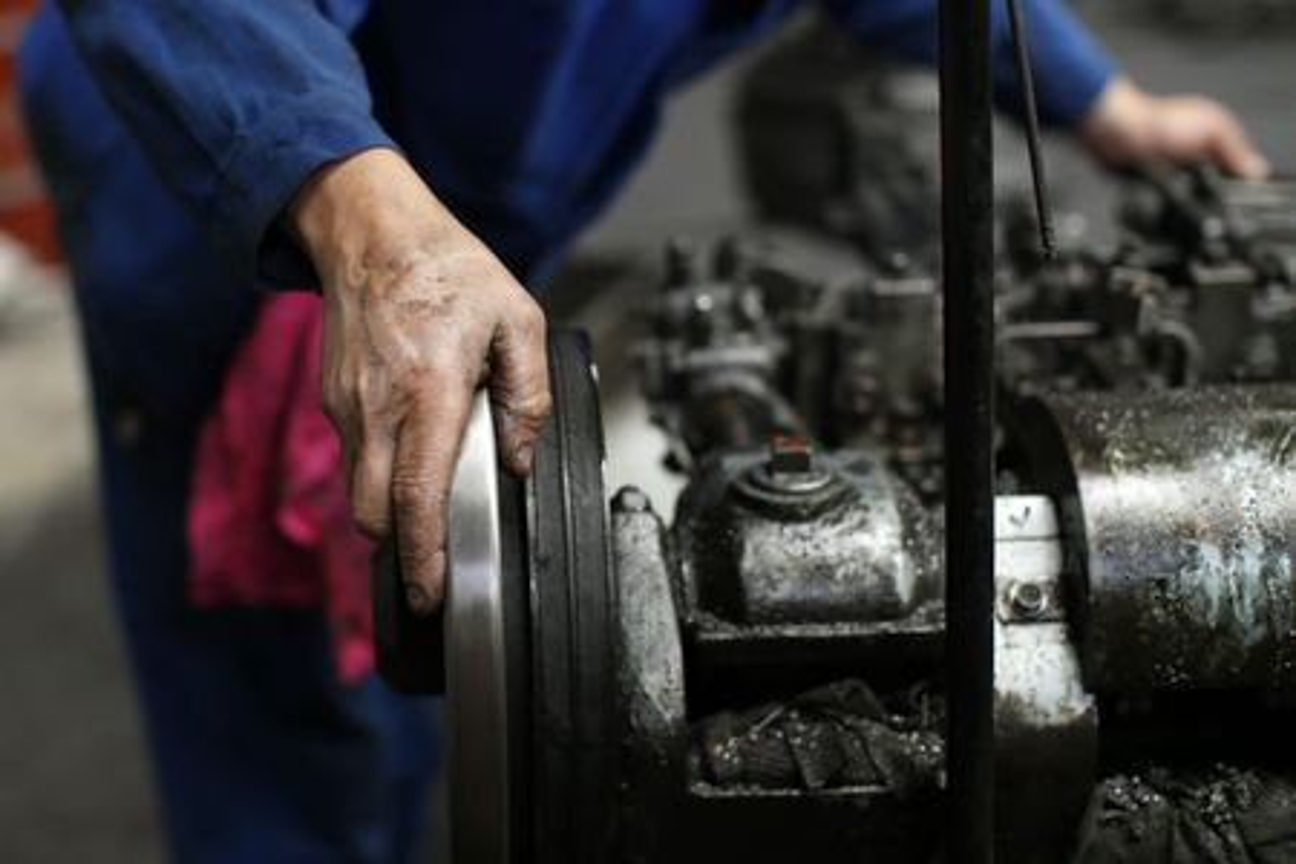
Depth of the pink cloth rag from the viewer, in cm? Around 139 cm
